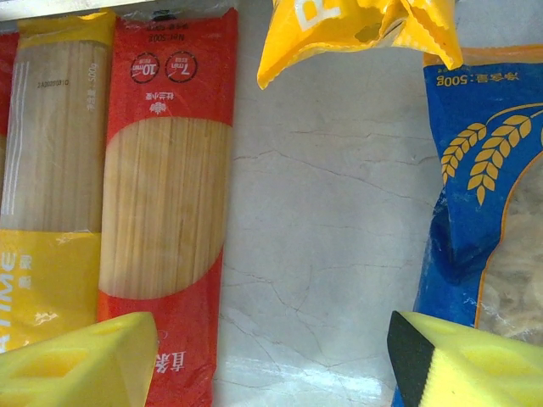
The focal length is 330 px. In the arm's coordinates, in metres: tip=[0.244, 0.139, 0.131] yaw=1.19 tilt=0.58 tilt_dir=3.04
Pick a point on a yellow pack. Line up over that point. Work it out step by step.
Yellow pack: pixel (306, 27)
Spot straight below the gripper: (307, 276)
Gap right in the picture ≈ 0.011 m
Gap up in the picture ≈ 0.100 m
Picture right, in the arm's axes = (cos(yaw), sin(yaw)) = (cos(1.19), sin(1.19)) = (0.372, 0.928)
Picture up, in the arm's axes = (-sin(yaw), cos(yaw)) = (-0.928, 0.372)
Move = gap right · picture right + gap up · picture up = 0.011 · (0.372, 0.928) + 0.100 · (-0.928, 0.372) = (-0.089, 0.047) m
New position = tip + move = (0.244, 0.139) + (-0.089, 0.047) = (0.155, 0.186) m
Distance to move = √((-0.089)² + 0.047²) = 0.101 m
Lined up to begin with (within 0.02 m)? 0.101 ≥ 0.02, so no
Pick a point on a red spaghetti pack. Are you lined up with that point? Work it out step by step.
Red spaghetti pack: pixel (170, 119)
Spot straight below the gripper: (307, 276)
Gap right in the picture ≈ -0.078 m
Gap up in the picture ≈ 0.099 m
Picture right, in the arm's axes = (cos(yaw), sin(yaw)) = (cos(1.19), sin(1.19)) = (0.372, 0.928)
Picture up, in the arm's axes = (-sin(yaw), cos(yaw)) = (-0.928, 0.372)
Move = gap right · picture right + gap up · picture up = -0.078 · (0.372, 0.928) + 0.099 · (-0.928, 0.372) = (-0.121, -0.036) m
New position = tip + move = (0.244, 0.139) + (-0.121, -0.036) = (0.123, 0.103) m
Distance to move = √((-0.121)² + (-0.036)²) = 0.126 m
Lined up (within 0.02 m)? 0.126 ≥ 0.02, so no
